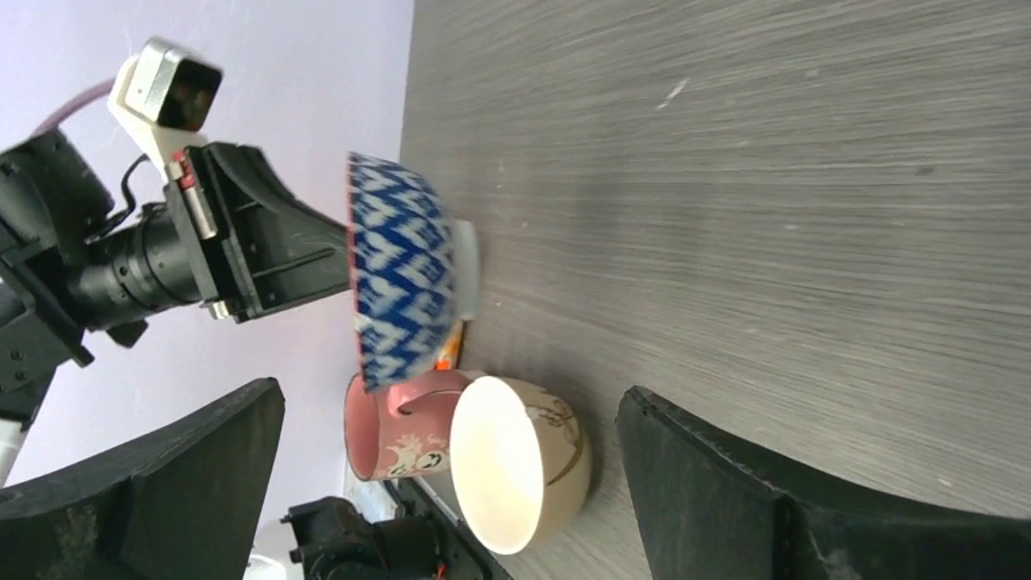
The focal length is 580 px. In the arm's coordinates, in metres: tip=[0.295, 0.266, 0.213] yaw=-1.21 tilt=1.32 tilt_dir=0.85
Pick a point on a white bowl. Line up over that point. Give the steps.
White bowl: pixel (514, 520)
Where the gripper would land: (863, 401)
Error right in the picture ≈ -0.219 m
Error up in the picture ≈ -0.078 m
Picture right, in the arm's axes = (cos(yaw), sin(yaw)) = (cos(-1.21), sin(-1.21)) = (0.353, -0.936)
Picture up, in the arm's axes = (-sin(yaw), cos(yaw)) = (0.936, 0.353)
Move = error right * picture right + error up * picture up = -0.219 * (0.353, -0.936) + (-0.078) * (0.936, 0.353) = (-0.150, 0.177) m
Target = tip + move = (0.295, 0.266) + (-0.150, 0.177) = (0.145, 0.443) m
Length of the move = sqrt((-0.150)^2 + 0.177^2) = 0.232 m
Lined up to begin with (within 0.02 m)? 0.232 >= 0.02, so no
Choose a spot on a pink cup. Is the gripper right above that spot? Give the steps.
Pink cup: pixel (396, 416)
Where the gripper would land: (863, 401)
Error right in the picture ≈ -0.269 m
Error up in the picture ≈ -0.005 m
Picture right, in the arm's axes = (cos(yaw), sin(yaw)) = (cos(-1.21), sin(-1.21)) = (0.353, -0.936)
Picture up, in the arm's axes = (-sin(yaw), cos(yaw)) = (0.936, 0.353)
Move = error right * picture right + error up * picture up = -0.269 * (0.353, -0.936) + (-0.005) * (0.936, 0.353) = (-0.100, 0.250) m
Target = tip + move = (0.295, 0.266) + (-0.100, 0.250) = (0.195, 0.516) m
Length of the move = sqrt((-0.100)^2 + 0.250^2) = 0.269 m
Lined up (within 0.02 m)? 0.269 >= 0.02, so no
